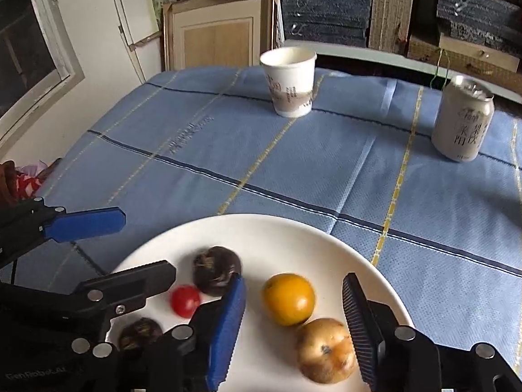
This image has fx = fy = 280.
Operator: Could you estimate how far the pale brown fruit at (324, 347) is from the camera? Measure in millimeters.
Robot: 156 millimeters
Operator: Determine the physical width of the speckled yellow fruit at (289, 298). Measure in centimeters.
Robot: 3.4 centimeters
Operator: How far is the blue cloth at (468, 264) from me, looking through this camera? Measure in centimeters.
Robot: 21.7 centimeters
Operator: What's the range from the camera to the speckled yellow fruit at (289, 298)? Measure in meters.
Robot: 0.171 meters
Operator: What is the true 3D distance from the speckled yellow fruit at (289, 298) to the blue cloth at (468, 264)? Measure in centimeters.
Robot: 16.9 centimeters
